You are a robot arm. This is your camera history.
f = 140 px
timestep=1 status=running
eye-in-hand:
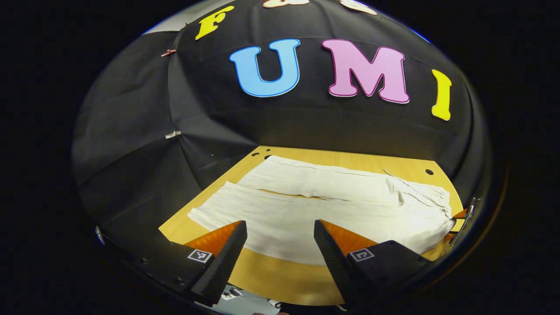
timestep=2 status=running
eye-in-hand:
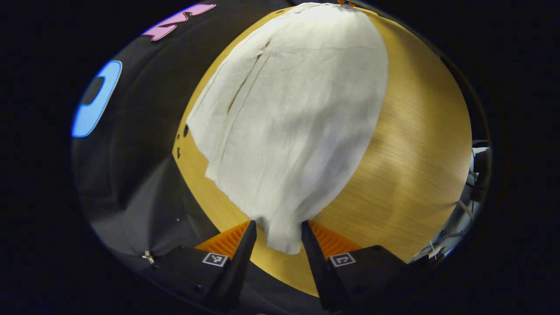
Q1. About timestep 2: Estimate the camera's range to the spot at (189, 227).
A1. Roughly 17.8 in.

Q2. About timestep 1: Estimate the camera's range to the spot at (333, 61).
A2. Close to 14.4 in.

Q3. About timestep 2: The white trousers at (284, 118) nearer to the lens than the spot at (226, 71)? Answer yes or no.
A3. Yes.

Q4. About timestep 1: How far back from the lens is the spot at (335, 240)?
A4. It's roughly 3.8 in from the lens.

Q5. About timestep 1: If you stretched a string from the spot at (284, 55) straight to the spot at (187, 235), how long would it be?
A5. The distance is about 32.3 in.

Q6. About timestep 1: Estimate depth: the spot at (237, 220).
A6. It's about 14.8 in away.

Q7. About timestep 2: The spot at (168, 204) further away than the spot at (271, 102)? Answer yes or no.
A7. Yes.

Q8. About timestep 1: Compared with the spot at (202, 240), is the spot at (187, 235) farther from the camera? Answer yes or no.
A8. Yes.

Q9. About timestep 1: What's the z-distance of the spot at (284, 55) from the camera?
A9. About 16.3 in.

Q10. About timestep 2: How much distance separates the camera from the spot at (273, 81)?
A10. I'd estimate 7.7 in.

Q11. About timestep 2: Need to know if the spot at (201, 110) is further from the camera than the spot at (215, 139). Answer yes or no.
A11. Yes.

